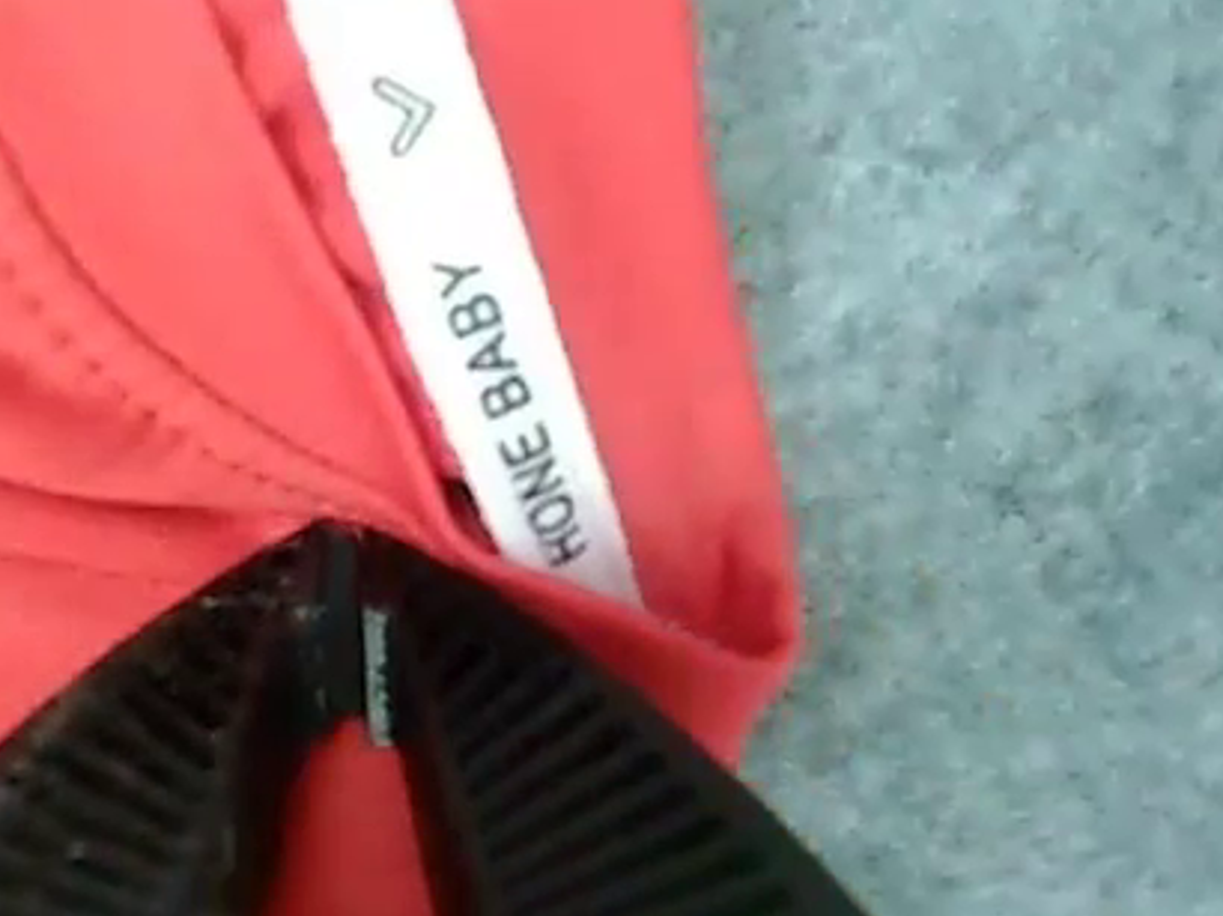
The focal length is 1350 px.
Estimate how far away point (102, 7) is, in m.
0.107
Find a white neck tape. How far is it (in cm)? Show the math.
Pixel: (454, 252)
Edge pixels: (377, 258), (518, 207)
Size in the image = sqrt((518 - 377)^2 + (258 - 207)^2) = 150 px
Actual size: about 1.2 cm
Depth = focal length * actual size / size in the image = 1350 * 1.2 / 150 = 10.8 cm
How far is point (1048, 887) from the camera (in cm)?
14.2
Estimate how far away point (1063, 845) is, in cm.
14.0
